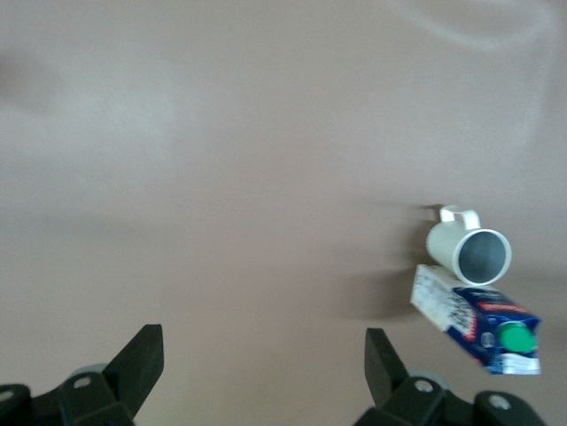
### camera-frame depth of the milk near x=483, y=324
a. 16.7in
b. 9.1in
a

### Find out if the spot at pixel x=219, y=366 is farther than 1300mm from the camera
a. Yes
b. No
b

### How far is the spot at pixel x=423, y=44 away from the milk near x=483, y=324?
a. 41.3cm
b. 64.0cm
a

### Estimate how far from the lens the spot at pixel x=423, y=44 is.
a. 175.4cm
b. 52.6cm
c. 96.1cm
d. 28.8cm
b

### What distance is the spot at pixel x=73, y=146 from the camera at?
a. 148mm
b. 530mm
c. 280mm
b

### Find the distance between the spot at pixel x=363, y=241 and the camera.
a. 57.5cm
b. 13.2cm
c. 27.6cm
a

